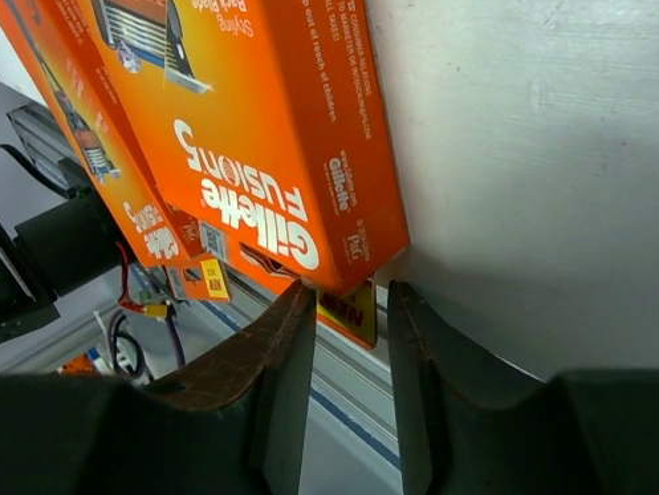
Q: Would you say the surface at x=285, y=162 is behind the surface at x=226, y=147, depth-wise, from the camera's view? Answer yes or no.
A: No
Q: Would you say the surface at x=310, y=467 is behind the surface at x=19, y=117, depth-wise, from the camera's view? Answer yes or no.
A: No
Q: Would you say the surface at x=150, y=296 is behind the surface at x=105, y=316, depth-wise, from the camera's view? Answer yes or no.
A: No
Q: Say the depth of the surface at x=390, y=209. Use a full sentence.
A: The depth of the surface at x=390, y=209 is 12.6 cm.
